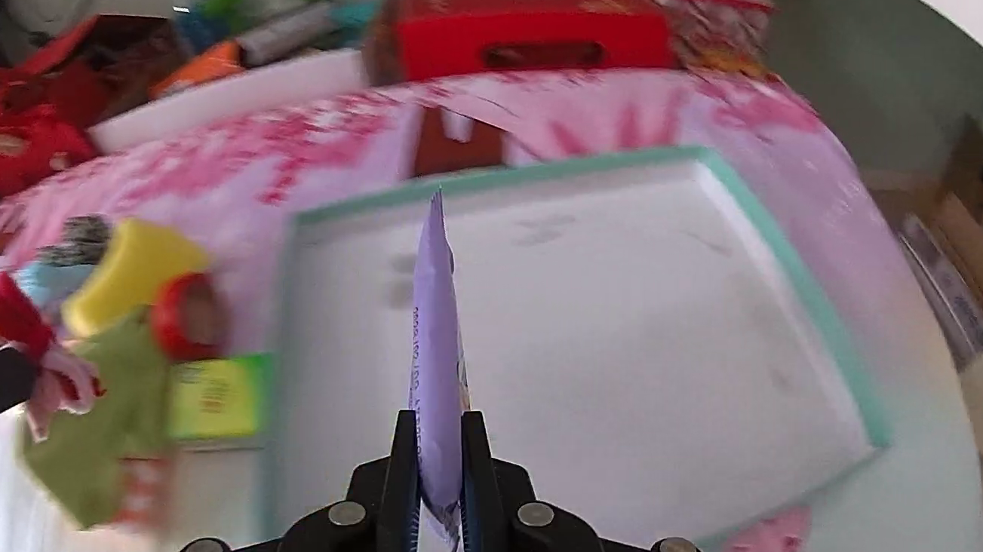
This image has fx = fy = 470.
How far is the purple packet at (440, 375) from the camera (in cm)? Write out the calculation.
Actual size ≈ 1.2 cm
Endpoints: (411, 375), (464, 375)
Apparent size = 464 - 411 = 53 px
Distance from the camera = focal length · actual size / apparent size = 470 · 1.2 / 53 = 10.6 cm
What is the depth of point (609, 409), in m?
0.205
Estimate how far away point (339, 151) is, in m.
0.379
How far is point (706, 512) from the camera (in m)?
0.165
